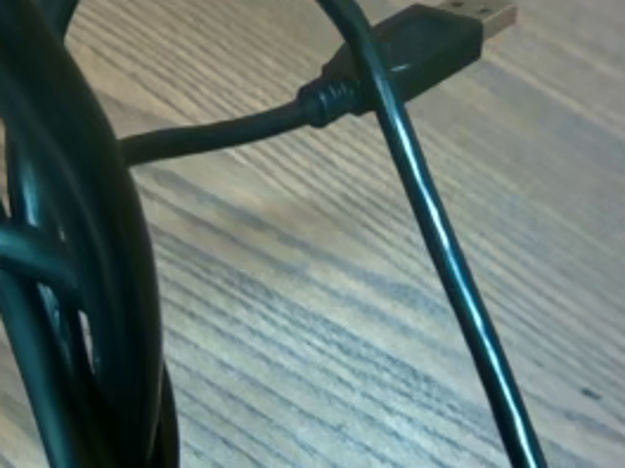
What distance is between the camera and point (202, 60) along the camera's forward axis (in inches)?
11.78

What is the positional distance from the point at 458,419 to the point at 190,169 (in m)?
0.127

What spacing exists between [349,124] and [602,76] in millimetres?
99

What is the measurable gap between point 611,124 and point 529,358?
0.319ft

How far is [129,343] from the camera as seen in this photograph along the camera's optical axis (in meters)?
0.072

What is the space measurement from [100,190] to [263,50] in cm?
25.0

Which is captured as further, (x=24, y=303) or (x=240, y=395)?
(x=240, y=395)

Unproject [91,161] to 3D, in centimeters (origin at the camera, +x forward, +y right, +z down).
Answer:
(6.3, -1.9, -0.6)

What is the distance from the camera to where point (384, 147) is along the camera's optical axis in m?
0.298

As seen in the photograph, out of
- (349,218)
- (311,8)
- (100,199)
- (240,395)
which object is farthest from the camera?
(311,8)

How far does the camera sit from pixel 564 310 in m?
0.288

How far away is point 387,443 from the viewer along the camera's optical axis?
0.867ft

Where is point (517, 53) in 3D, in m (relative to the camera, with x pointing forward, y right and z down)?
(0.319, 0.077, -0.070)

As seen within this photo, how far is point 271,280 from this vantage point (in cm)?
27.6

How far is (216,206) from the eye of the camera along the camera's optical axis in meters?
0.281

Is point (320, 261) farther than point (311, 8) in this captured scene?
No

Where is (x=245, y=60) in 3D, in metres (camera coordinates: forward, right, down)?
(0.302, -0.027, -0.068)

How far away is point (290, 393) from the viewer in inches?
10.42

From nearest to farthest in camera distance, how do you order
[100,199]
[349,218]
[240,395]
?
[100,199]
[240,395]
[349,218]

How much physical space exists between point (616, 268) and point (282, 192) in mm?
119

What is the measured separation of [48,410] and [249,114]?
0.230 metres

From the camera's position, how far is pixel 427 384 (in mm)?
273

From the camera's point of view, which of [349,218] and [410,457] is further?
[349,218]
